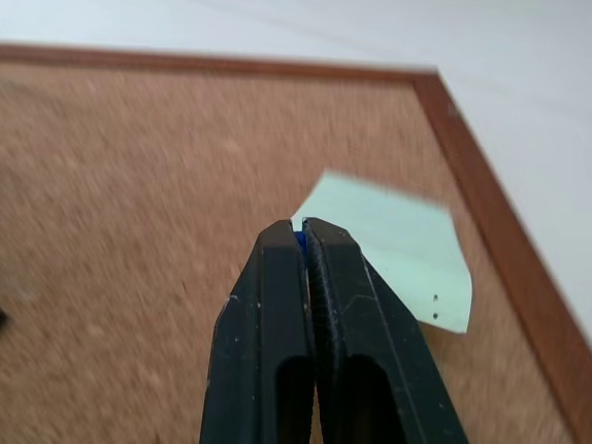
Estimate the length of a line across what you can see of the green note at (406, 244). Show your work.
True size ≈ 6.8 cm
Endpoints: (317, 180), (472, 293)
Size in pixels = √((472 - 317)² + (293 - 180)²) = 192 px
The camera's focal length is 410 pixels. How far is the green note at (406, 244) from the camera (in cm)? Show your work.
Distance from the camera = focal length · true size / size in pixels = 410 · 6.8 / 192 = 14.5 cm
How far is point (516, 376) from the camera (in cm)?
11.4
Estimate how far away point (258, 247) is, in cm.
8.1
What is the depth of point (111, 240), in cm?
13.9
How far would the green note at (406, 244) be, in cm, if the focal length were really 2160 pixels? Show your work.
Distance from the camera = focal length · true size / size in pixels = 2160 · 6.8 / 192 = 76.5 cm
